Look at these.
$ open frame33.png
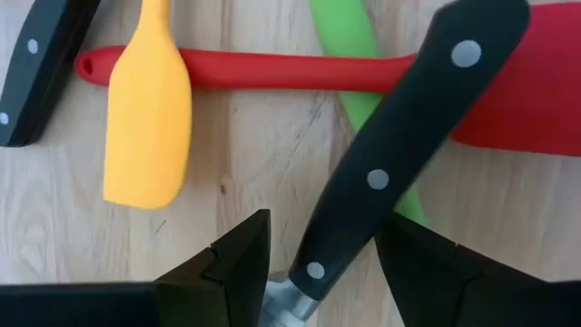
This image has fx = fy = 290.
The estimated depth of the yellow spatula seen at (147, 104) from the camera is 4 inches.
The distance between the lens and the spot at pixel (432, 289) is 3 inches.
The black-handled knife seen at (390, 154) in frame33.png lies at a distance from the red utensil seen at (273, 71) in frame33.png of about 2 inches.
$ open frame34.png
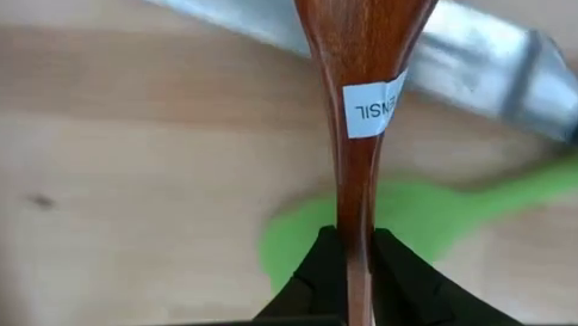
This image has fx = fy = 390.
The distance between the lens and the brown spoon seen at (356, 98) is 3 inches.
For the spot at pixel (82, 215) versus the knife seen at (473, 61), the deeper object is the spot at pixel (82, 215).
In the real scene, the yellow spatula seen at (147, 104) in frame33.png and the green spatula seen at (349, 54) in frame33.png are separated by 3 inches, point to point.
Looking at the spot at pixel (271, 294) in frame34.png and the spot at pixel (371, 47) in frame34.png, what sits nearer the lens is the spot at pixel (371, 47) in frame34.png.
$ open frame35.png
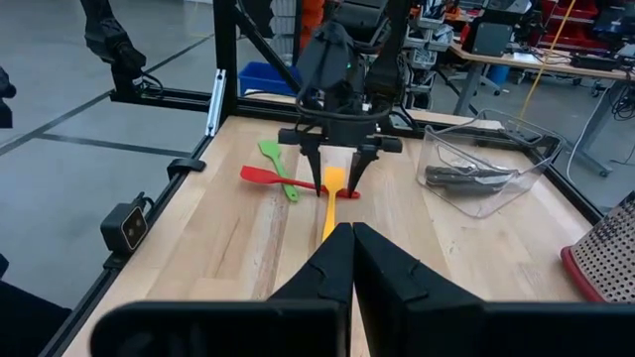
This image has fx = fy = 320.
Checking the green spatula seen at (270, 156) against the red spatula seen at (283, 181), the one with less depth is the red spatula.
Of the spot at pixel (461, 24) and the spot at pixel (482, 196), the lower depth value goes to the spot at pixel (482, 196).
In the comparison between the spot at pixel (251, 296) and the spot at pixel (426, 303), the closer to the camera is the spot at pixel (426, 303).
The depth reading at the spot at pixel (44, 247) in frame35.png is 54 inches.
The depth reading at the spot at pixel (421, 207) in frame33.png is 4 inches.
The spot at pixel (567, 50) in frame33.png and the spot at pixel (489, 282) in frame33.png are 2 inches apart.
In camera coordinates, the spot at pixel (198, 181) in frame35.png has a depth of 22 inches.
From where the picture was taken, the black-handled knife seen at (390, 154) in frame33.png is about 3 inches away.
